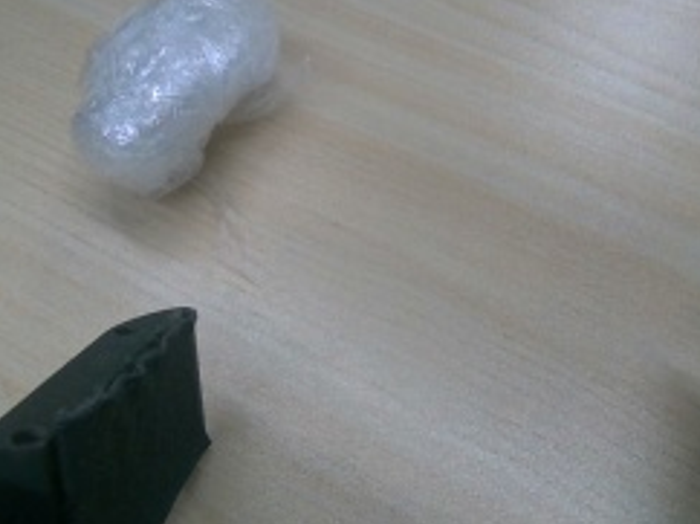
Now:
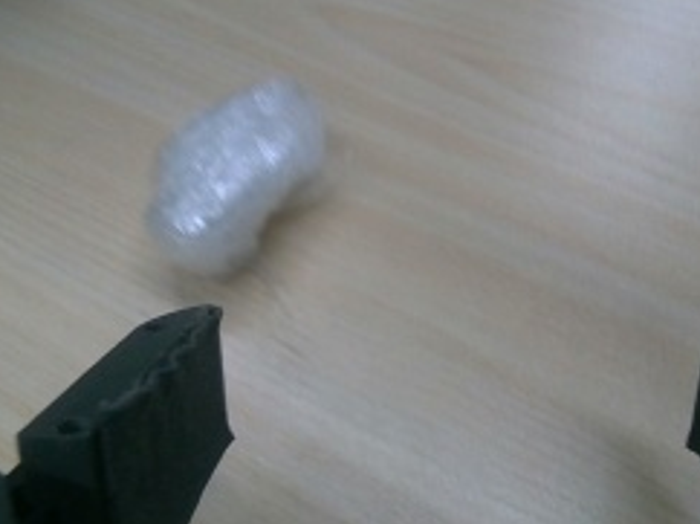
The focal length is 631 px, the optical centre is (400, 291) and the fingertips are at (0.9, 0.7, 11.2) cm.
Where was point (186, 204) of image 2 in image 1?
[117, 110]
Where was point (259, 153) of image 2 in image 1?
[202, 54]
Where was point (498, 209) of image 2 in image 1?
[474, 123]
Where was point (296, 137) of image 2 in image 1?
[245, 37]
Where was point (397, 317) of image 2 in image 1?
[358, 240]
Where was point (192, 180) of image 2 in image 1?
[123, 83]
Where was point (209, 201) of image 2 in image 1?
[143, 107]
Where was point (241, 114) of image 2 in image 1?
[181, 8]
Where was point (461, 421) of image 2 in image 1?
[427, 353]
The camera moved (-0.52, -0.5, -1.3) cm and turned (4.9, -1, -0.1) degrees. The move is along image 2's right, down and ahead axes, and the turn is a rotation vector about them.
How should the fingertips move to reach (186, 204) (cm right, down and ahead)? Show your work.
Match in image 1: (117, 110)
Lens distortion: small
Without the rotation = (117, 110) rotated by (-4.9, 1, 0.1) degrees = (136, 168)
Parallax in x = 136 − 186 = -50 px
Pixels from centre = 136 − 400 = -264 px
Depth = (focal length × move right − pixels from centre × move ahead) ÷ parallax = (631 × (-0.52) − (-264) × (-1.3)) ÷ (-50) = (-328.12 − 343.2) ÷ (-50) = -671.32 ÷ (-50) = 13.4 cm
Right of the camera = (x − centre x) × depth ÷ focal length = (186 − 400) × 13.4 ÷ 631 = -4.5 cm
Down from the camera = (y − centre y) × depth ÷ focal length = (204 − 291) × 13.4 ÷ 631 = -1.8 cm
From the fingertips = (right, down, depth) − fingertips = (-4.5, -1.8, 13.4) − (0.9, 0.7, 11.2) = (-5.4, -2.5, 2.2) cm
Is that point where the fingertips would close? no
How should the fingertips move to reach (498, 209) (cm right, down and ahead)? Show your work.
Match in image 1: (474, 123)
Lens distortion: small
Without the rotation = (474, 123) rotated by (-4.9, 1, 0.1) degrees = (484, 179)
Parallax in y = 179 − 209 = -30 px
Pixels from centre = 179 − 291 = -112 px
Depth = (focal length × move down − pixels from centre × move ahead) ÷ parallax = (631 × (-0.5) − (-112) × (-1.3)) ÷ (-30) = (-315.5 − 145.6) ÷ (-30) = -461.1 ÷ (-30) = 15.4 cm
Right of the camera = (x − centre x) × depth ÷ focal length = (498 − 400) × 15.4 ÷ 631 = 2.4 cm
Down from the camera = (y − centre y) × depth ÷ focal length = (209 − 291) × 15.4 ÷ 631 = -2.0 cm
From the fingertips = (right, down, depth) − fingertips = (2.4, -2.0, 15.4) − (0.9, 0.7, 11.2) = (1.5, -2.7, 4.2) cm
Is that point where the fingertips would close? no
